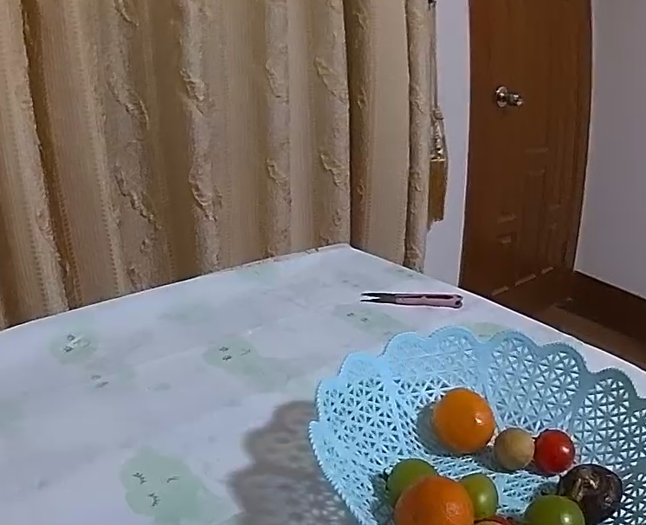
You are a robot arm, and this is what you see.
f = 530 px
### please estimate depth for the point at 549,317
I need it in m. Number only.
2.32

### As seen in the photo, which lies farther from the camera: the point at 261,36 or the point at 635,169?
point at 635,169

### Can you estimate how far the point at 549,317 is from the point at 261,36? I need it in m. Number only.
1.90

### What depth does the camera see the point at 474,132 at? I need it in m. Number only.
1.64

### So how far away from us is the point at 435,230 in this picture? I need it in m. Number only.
1.60

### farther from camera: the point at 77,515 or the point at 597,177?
point at 597,177

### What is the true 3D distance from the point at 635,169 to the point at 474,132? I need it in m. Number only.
1.06

